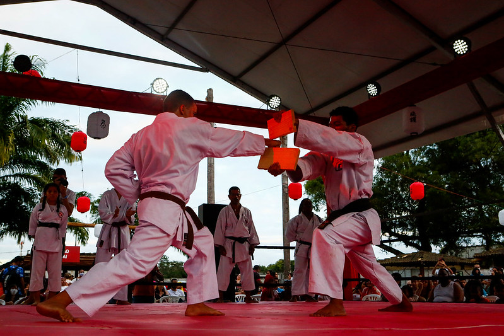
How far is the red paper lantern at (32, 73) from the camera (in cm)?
769.9
